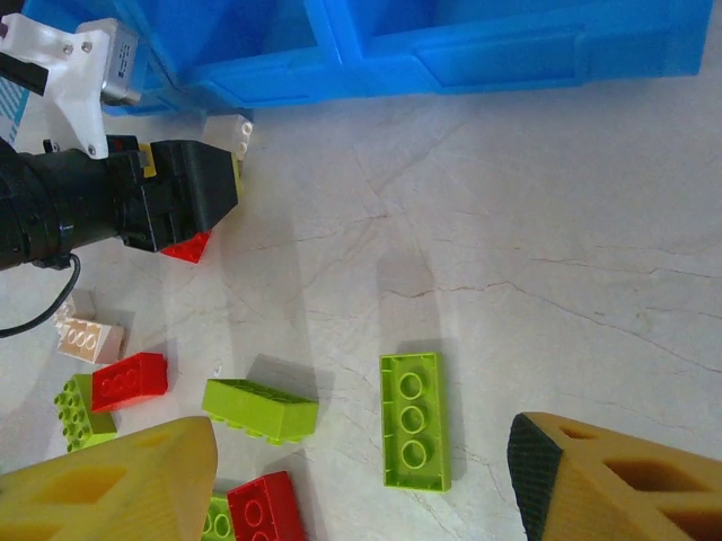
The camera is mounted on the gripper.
Which sits closer to the camera, the green brick at <417, 464> or the red lego brick at <129, 382>, in this frame?
A: the red lego brick B: the green brick
Answer: B
Quick check: width of the green brick at <417, 464>?
A: 1.3 inches B: 0.8 inches C: 0.5 inches
Answer: A
I'd like to know the distance between the green brick at <417, 464> and the red lego brick at <129, 382>.
A: 1.0 inches B: 9.0 inches C: 2.1 inches D: 4.4 inches
Answer: B
I'd like the real length of the green brick at <417, 464>, please.
A: 2.5 inches B: 11.9 inches C: 5.4 inches
Answer: A
